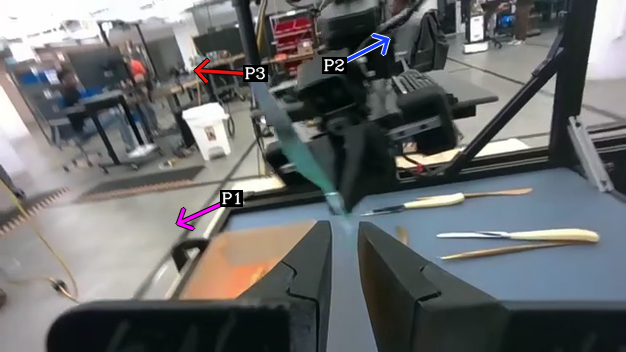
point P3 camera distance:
17.1 feet
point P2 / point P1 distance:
8.5 feet
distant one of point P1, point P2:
point P1
